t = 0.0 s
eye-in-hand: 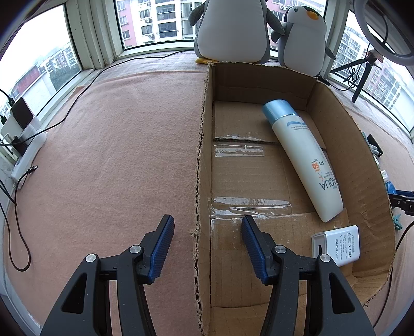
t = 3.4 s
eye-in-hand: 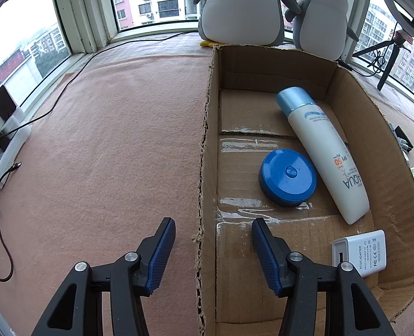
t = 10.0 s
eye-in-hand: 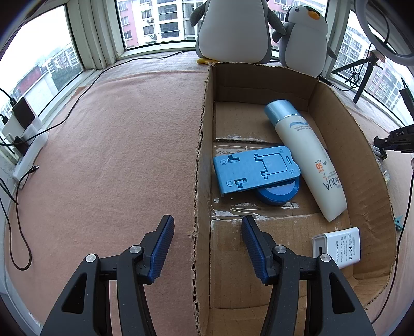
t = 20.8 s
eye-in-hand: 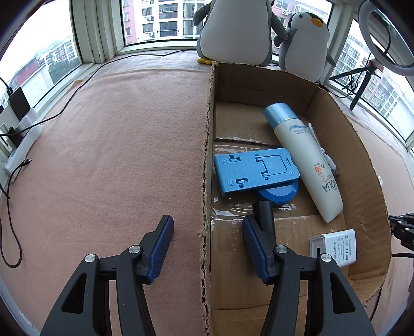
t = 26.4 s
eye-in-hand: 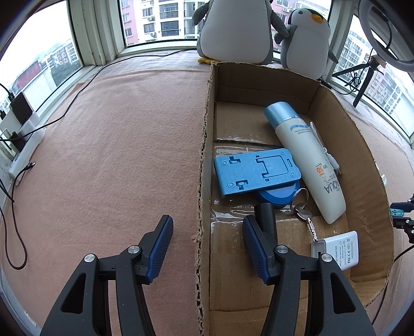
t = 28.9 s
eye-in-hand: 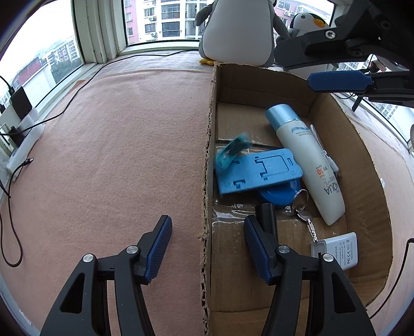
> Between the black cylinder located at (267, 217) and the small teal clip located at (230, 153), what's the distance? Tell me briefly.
Looks like 2.4 inches.
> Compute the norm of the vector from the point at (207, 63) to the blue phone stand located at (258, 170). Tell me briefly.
Best guess: 12.3 inches.
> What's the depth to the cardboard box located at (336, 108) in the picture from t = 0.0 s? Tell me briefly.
Approximately 5.6 inches.
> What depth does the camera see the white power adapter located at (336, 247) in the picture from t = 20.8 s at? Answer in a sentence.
That's 3.6 inches.
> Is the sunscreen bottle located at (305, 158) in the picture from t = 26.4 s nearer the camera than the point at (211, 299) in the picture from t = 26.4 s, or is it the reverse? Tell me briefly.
the point at (211, 299) in the picture from t = 26.4 s
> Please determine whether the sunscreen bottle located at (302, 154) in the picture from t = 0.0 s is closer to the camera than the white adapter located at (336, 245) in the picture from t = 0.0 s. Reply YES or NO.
NO
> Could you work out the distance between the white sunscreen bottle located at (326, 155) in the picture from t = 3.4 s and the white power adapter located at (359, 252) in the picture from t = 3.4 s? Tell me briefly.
About 3.3 inches.
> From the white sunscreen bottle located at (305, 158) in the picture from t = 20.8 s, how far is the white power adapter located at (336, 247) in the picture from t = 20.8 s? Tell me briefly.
Just about 3.5 inches.
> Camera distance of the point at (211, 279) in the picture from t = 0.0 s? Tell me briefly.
Roughly 4.1 inches from the viewpoint.
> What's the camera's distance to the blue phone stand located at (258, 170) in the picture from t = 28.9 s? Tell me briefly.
Somewhere near 5.3 inches.
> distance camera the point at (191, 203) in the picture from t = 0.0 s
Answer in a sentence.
The depth is 5.6 inches.
